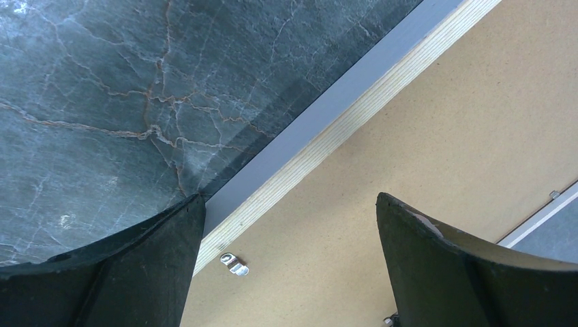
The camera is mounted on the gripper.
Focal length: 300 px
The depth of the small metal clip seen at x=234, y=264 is 7 in.
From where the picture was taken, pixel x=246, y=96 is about 5 in away.
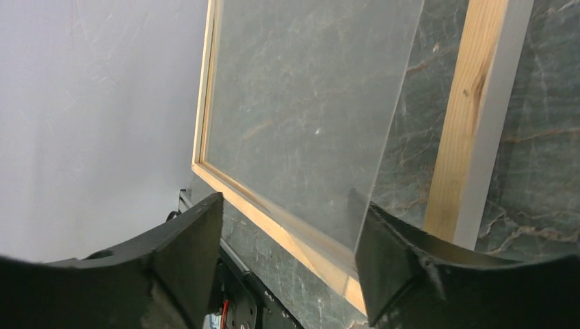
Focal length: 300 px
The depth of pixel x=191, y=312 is 4 in.
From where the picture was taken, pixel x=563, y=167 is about 4 in away.
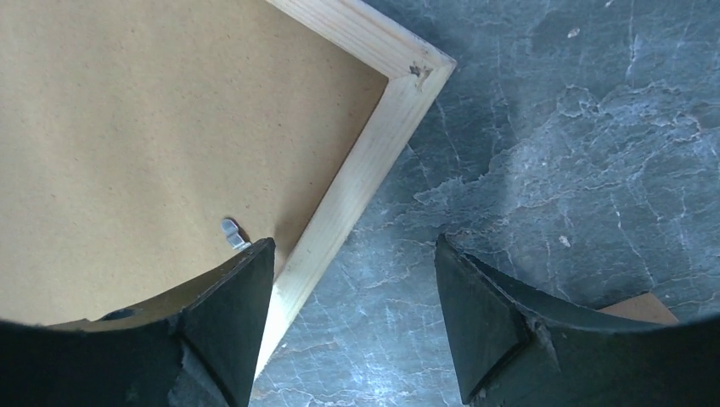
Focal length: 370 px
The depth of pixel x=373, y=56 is 5 in.
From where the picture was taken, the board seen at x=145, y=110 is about 6 in away.
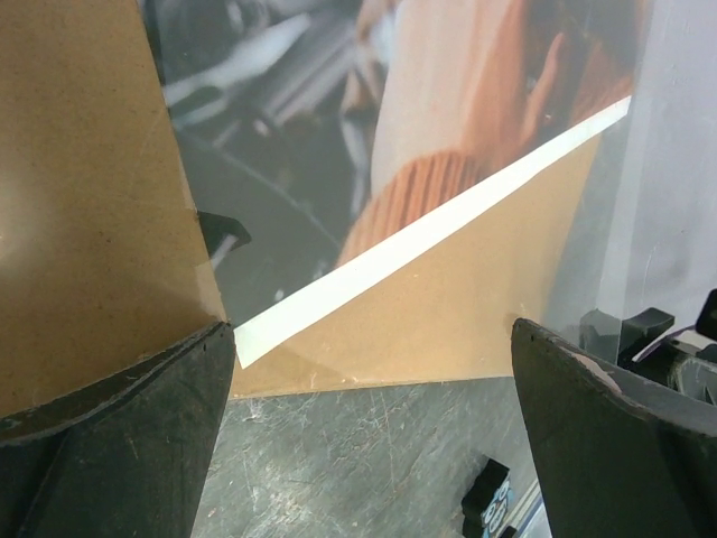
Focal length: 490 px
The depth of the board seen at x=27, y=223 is 4 in.
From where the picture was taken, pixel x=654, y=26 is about 17 in away.
